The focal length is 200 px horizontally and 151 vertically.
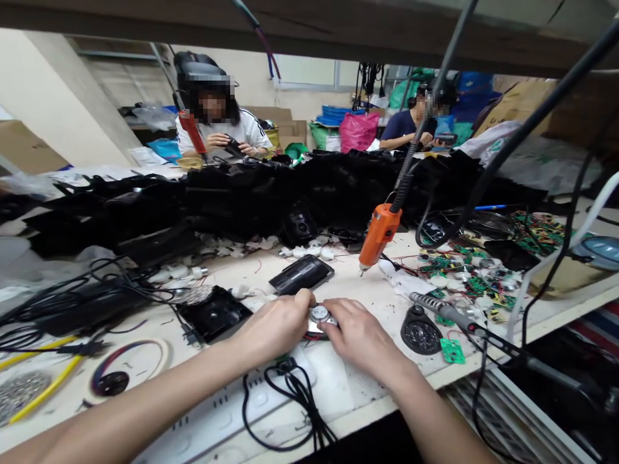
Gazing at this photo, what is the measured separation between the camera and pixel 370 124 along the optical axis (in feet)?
6.75

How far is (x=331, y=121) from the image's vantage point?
7.632ft

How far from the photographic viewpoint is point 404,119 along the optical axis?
1.29 metres

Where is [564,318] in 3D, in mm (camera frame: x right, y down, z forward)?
(499, 225, 337)

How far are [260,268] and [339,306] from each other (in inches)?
9.31

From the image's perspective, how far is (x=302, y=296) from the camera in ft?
0.97

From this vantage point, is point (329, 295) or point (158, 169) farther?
point (158, 169)

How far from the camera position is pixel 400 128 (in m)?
1.31

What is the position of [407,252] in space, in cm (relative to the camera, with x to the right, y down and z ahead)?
(25.7, 7.0, 50.5)

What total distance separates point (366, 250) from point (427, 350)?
0.786 feet

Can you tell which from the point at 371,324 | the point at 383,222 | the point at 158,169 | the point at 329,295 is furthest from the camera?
the point at 158,169

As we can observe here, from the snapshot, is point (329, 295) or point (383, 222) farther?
point (329, 295)

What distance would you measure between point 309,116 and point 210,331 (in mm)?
3127

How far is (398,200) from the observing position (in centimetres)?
21.4

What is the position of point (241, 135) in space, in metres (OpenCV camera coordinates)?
(-0.357, -0.695, 1.157)

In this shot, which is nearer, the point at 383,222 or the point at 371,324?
the point at 383,222

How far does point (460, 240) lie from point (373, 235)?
41.4 cm

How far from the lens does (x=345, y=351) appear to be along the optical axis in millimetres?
256

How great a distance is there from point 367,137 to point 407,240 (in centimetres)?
210.1

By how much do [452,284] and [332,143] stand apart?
260.7 cm

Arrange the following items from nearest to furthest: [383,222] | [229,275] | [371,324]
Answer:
1. [383,222]
2. [371,324]
3. [229,275]

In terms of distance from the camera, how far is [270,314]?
0.27 metres

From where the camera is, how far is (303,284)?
401mm
